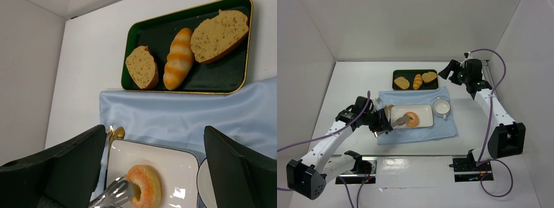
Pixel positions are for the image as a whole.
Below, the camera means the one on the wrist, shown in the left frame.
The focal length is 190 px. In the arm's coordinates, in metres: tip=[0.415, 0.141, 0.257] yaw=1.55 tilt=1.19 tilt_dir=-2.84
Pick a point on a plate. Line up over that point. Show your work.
Plate: pixel (181, 170)
Going straight down, the gripper lands at: (241, 138)
Error right in the image ≈ -0.109 m
Error up in the image ≈ -0.059 m
Image right, in the arm's axes = (cos(yaw), sin(yaw)) = (cos(1.55), sin(1.55)) = (0.021, 1.000)
Image up, in the arm's axes = (-sin(yaw), cos(yaw)) = (-1.000, 0.021)
Move = error right · image right + error up · image up = -0.109 · (0.021, 1.000) + (-0.059) · (-1.000, 0.021) = (0.057, -0.110) m
Goal = tip + move = (0.415, 0.141) + (0.057, -0.110) = (0.472, 0.031) m
Distance to move = √(0.057² + (-0.110)²) = 0.124 m
Lined up before moving (within 0.02 m)? 0.124 ≥ 0.02, so no
